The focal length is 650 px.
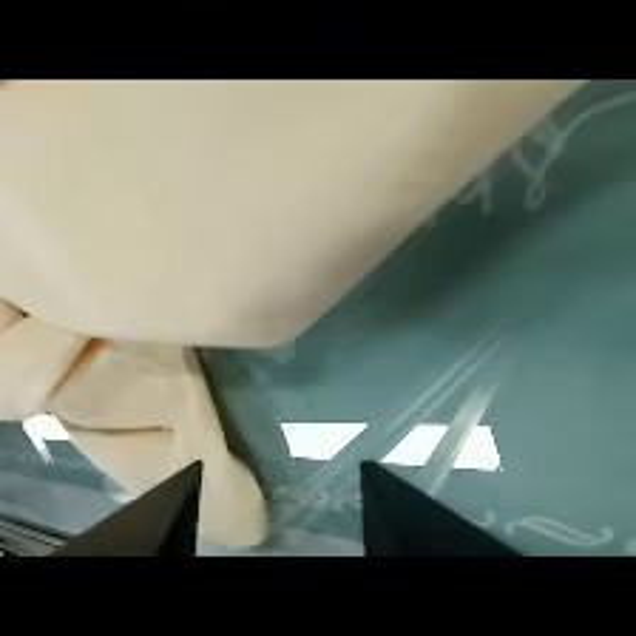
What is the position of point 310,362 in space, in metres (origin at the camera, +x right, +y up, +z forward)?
(0.013, -0.003, 0.238)

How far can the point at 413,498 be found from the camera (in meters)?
0.164

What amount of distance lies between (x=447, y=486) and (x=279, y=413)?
0.241ft

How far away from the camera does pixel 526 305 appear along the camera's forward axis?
17.4cm

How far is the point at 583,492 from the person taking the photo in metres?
0.190

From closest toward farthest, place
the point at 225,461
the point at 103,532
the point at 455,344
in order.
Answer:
the point at 103,532, the point at 455,344, the point at 225,461

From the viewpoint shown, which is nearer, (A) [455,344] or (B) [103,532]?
(B) [103,532]

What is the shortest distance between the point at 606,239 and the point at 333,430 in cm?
12.3

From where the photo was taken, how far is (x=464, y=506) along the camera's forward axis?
0.732 ft

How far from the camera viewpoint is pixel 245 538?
11.84 inches

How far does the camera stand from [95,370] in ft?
0.970

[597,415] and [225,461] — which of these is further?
[225,461]

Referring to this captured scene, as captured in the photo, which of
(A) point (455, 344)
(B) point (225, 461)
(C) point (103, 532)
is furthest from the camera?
(B) point (225, 461)

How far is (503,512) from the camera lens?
213 millimetres

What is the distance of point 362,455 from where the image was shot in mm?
244

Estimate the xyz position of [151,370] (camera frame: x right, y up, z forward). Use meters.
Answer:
(-0.056, -0.008, 0.293)

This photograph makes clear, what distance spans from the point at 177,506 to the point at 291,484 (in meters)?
0.129

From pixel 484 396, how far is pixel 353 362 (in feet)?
0.153

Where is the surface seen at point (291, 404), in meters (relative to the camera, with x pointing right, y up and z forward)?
(0.006, -0.020, 0.257)

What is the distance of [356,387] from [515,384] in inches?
2.30

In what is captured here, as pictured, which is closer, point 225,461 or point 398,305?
point 398,305

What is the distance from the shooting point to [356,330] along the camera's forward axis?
0.711 feet

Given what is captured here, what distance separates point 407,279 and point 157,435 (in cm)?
17.0
